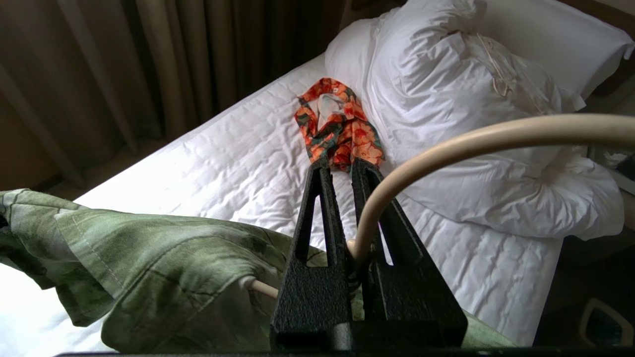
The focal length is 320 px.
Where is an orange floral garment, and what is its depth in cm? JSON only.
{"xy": [345, 140], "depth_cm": 102.5}
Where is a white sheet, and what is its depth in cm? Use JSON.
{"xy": [225, 174], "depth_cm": 99.1}
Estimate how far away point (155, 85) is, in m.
1.74
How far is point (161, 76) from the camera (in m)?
1.56
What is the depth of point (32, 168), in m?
1.50
